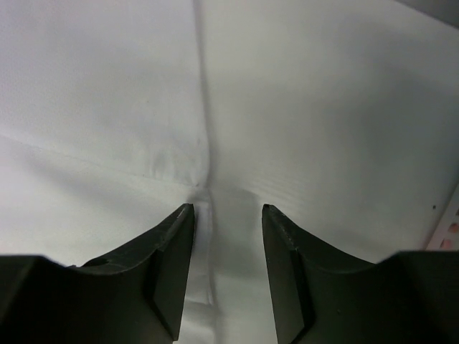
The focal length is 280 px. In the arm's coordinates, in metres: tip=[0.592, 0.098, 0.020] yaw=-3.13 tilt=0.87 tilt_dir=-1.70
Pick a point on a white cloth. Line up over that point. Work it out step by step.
White cloth: pixel (107, 108)
Going straight down, the gripper lands at: (224, 207)
Error right in the image ~ -0.062 m
Error up in the image ~ 0.055 m
Image right, in the arm's axes = (cos(yaw), sin(yaw)) = (cos(-3.13), sin(-3.13)) = (-1.000, -0.012)
Image up, in the arm's axes = (-sin(yaw), cos(yaw)) = (0.012, -1.000)
Move = error right * image right + error up * image up = -0.062 * (-1.000, -0.012) + 0.055 * (0.012, -1.000) = (0.063, -0.054) m
Target = tip + move = (0.592, 0.098) + (0.063, -0.054) = (0.655, 0.044) m
Length of the move = sqrt(0.063**2 + (-0.054)**2) = 0.083 m
Already lined up (within 0.02 m)? 0.083 >= 0.02, so no
